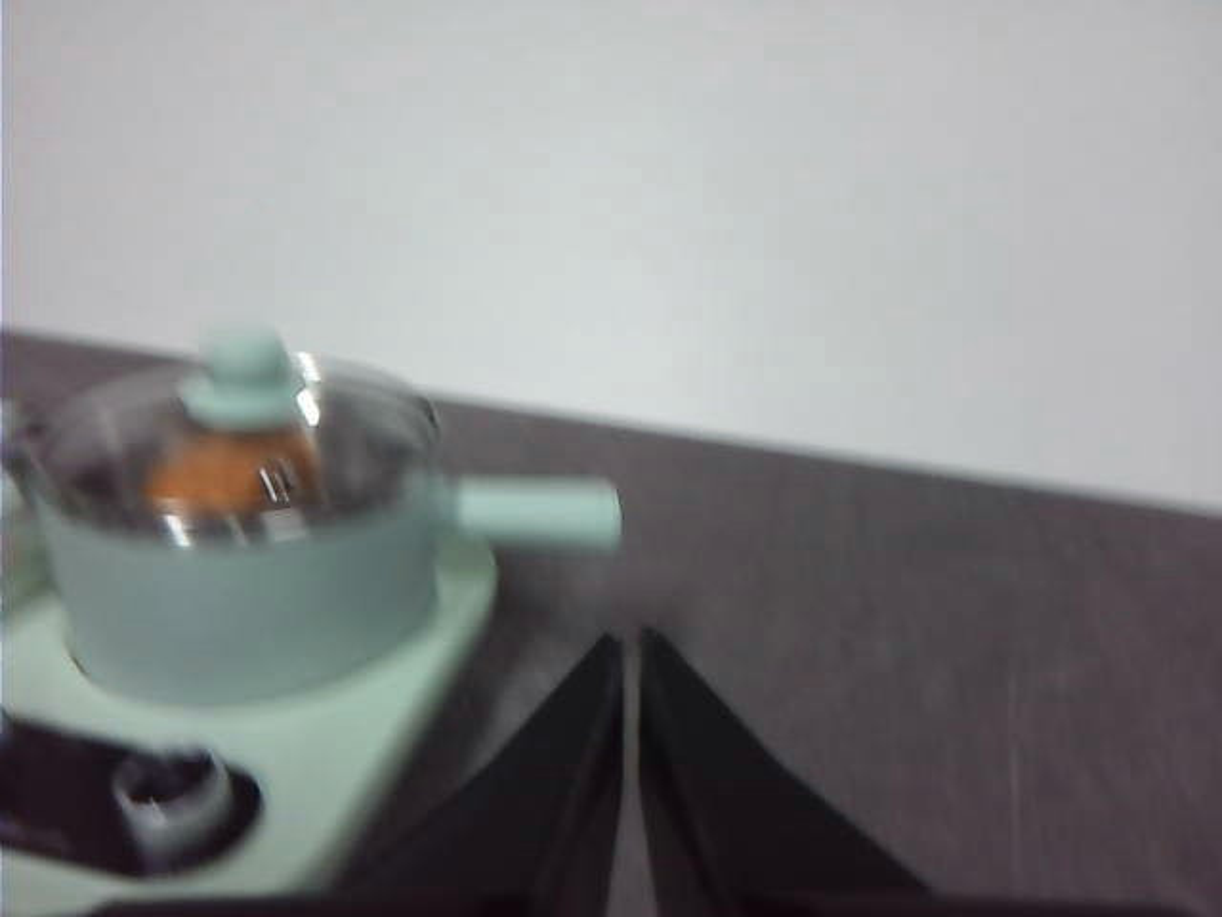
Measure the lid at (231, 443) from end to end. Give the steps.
Physical size ~ 15.1 cm
Endpoints: (56, 504), (401, 386)
Size in the image = sqrt((401 - 56)**2 + (504 - 386)**2) = 365 px
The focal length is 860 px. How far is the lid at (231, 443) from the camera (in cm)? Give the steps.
Distance = focal length * physical size / size in the image = 860 * 15.1 / 365 = 35.6 cm
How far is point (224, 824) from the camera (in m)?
0.283
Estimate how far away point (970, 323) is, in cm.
69.1
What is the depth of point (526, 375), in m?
0.784
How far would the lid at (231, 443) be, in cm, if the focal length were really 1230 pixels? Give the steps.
Distance = focal length * physical size / size in the image = 1230 * 15.1 / 365 = 50.9 cm
